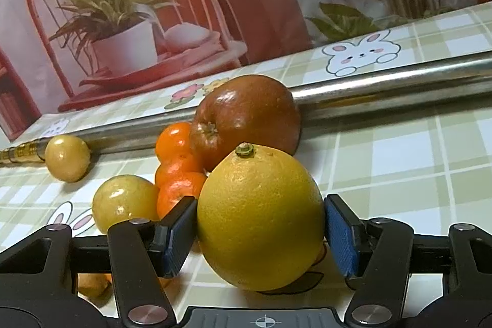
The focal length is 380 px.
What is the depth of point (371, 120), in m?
0.247
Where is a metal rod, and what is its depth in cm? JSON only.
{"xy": [449, 85], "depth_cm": 21.5}
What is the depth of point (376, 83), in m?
0.236
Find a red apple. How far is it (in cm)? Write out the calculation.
Location: (251, 108)
Edge pixels: (191, 130), (297, 109)
Size in the image = √((297 - 191)² + (130 - 109)²) = 108 px
Physical size ≈ 6.6 cm
Depth = focal length × physical size / size in the image = 380 × 6.6 / 108 = 23.2 cm
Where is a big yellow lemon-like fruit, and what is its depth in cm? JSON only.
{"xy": [259, 212], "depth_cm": 11.9}
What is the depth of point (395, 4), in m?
0.559
